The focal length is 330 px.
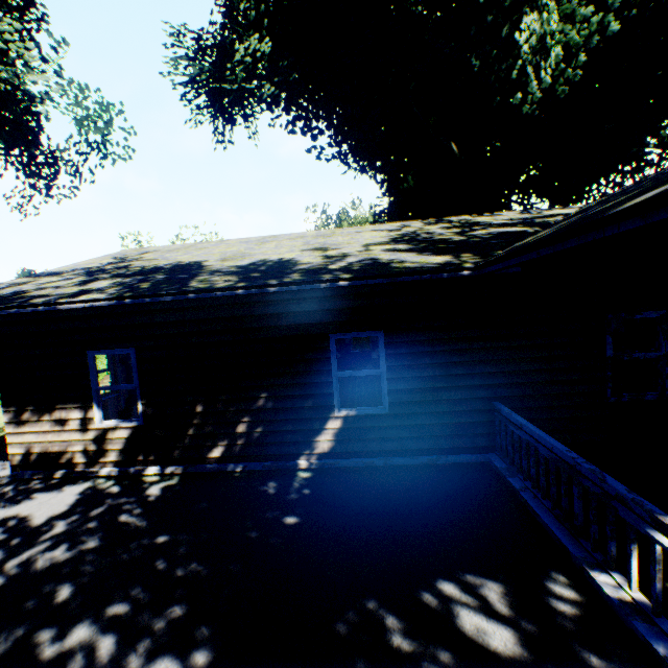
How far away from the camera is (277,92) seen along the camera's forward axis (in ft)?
46.9

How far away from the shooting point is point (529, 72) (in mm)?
9039

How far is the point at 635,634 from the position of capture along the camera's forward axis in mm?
2898

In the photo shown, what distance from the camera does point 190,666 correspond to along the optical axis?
3016mm

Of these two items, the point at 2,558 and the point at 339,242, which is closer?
the point at 2,558

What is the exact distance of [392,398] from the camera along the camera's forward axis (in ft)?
21.1

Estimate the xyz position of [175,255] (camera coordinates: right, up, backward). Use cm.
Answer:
(-441, 220, -930)

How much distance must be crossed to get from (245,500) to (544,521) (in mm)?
4470

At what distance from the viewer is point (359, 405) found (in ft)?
34.5

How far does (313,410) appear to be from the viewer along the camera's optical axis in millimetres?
6570

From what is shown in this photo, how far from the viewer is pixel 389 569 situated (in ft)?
13.0

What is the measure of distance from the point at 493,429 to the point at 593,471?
9.14 ft

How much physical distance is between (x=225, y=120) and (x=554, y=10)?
43.5 feet

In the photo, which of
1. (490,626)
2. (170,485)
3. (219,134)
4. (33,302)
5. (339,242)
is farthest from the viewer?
(219,134)

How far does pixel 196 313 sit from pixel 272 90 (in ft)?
41.8

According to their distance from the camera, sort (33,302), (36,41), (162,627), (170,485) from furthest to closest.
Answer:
(36,41), (170,485), (33,302), (162,627)

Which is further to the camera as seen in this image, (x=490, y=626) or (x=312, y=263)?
(x=312, y=263)

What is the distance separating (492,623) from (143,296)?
6070 millimetres

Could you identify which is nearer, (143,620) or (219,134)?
(143,620)

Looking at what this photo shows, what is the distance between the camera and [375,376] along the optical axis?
48.9ft

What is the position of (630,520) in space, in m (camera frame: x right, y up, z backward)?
(2.74, -1.72, -3.08)

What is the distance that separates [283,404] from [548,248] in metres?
5.10

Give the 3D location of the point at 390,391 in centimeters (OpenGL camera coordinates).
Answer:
(109, -111, -642)
